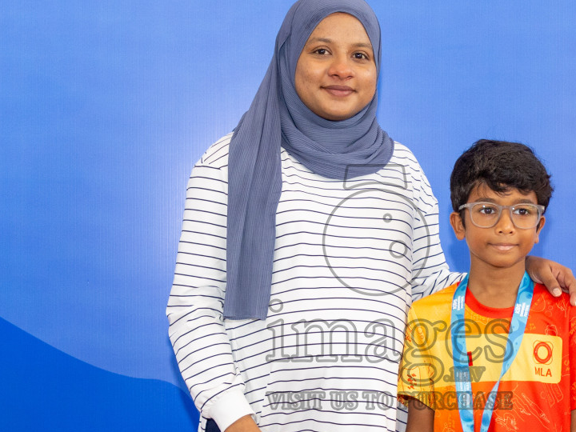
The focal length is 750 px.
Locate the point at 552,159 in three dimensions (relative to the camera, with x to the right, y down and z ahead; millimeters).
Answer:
(640, -139, 1776)

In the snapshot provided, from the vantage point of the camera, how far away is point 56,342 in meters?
1.85

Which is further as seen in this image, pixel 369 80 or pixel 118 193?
pixel 118 193

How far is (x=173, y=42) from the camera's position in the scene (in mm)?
1878

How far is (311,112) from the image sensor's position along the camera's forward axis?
141 centimetres

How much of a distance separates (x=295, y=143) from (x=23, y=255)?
82cm

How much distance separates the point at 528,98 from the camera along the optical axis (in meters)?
1.80

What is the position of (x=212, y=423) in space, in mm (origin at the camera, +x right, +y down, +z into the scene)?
(-133, 369, 1335)

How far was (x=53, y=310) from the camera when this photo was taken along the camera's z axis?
6.08 ft

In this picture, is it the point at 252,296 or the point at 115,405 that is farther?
the point at 115,405

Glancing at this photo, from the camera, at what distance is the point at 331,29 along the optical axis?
1.38 m

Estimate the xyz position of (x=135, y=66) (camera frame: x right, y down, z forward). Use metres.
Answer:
(-0.35, -0.35, 1.88)

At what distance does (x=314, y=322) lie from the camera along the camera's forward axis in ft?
4.24

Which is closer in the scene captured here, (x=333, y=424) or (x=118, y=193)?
(x=333, y=424)

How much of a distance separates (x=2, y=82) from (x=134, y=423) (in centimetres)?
86

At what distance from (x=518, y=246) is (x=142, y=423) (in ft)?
3.34

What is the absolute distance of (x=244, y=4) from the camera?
1.86 m

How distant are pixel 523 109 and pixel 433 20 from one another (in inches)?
12.0

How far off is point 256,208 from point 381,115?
24.2 inches

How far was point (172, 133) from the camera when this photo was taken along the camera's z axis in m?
1.87

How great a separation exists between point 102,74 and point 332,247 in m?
0.85
